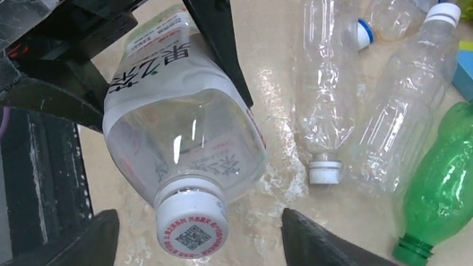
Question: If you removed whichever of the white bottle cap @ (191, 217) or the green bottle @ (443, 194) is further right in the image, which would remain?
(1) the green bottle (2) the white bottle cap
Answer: 2

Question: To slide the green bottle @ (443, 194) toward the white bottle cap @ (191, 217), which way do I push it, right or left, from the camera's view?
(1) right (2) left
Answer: 2

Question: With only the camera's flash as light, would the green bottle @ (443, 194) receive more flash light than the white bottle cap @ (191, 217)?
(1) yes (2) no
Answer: 2

